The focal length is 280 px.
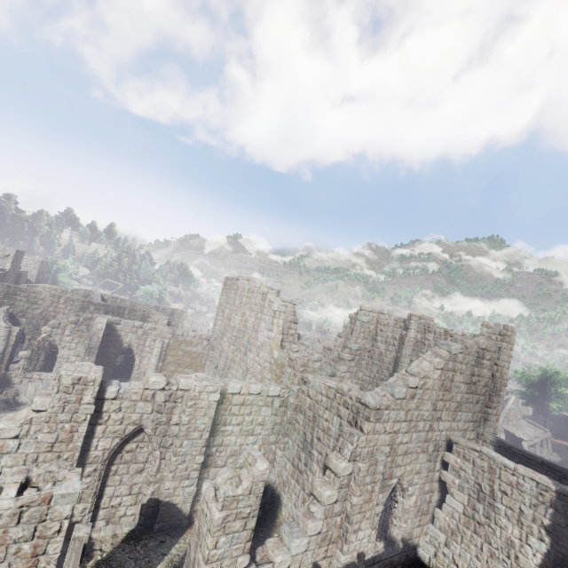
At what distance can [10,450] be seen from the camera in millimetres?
9430

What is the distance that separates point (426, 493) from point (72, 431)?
15.1 metres

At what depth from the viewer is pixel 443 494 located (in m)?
13.9

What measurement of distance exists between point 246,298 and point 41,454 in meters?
15.2

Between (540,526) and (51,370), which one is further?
(51,370)

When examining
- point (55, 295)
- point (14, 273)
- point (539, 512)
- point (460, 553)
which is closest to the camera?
point (539, 512)

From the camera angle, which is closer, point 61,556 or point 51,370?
point 61,556

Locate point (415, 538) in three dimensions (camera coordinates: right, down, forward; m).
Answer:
(5.97, 11.51, 12.86)

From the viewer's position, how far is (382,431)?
11.3m

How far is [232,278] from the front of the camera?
2775cm

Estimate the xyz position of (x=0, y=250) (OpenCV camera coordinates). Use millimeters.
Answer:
(-36100, -4237, 36156)

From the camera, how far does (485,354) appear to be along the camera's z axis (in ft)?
49.8

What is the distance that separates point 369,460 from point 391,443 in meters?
1.50

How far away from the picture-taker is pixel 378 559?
38.2 feet

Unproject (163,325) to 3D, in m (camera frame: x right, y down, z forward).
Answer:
(-12.14, 4.17, 28.67)

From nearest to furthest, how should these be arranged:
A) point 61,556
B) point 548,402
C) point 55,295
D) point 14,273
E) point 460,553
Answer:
point 61,556 → point 460,553 → point 55,295 → point 14,273 → point 548,402

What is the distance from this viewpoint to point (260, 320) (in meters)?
20.7

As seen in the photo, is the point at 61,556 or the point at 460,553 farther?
the point at 460,553

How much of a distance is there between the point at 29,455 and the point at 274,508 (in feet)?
34.8

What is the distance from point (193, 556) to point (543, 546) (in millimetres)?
12144

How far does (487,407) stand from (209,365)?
21539 millimetres

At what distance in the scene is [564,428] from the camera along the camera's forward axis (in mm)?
48500

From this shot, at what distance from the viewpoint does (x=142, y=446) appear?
11711mm
